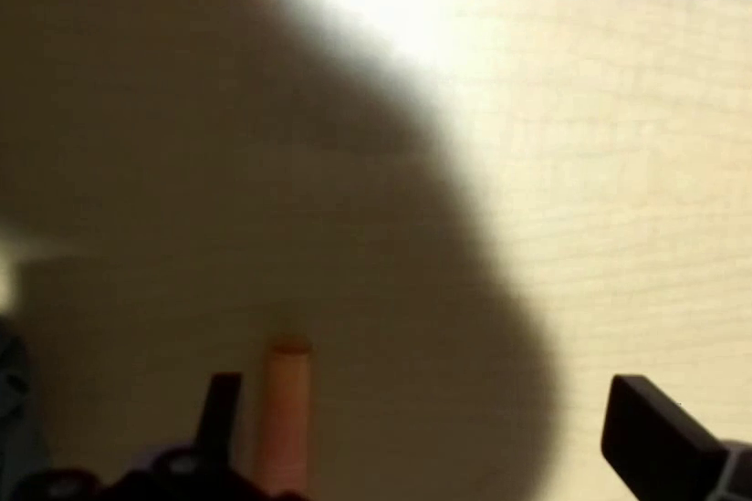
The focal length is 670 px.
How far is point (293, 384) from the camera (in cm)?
28.4
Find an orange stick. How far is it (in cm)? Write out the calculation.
Location: (281, 451)
Edge pixels: (260, 415), (309, 416)
Size in the image = √((309 - 260)² + (416 - 415)²) = 49 px
Real size ≈ 2.1 cm
Distance from the camera = focal length × real size / size in the image = 670 × 2.1 / 49 = 28.7 cm
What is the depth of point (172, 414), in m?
0.288
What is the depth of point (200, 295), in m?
0.279
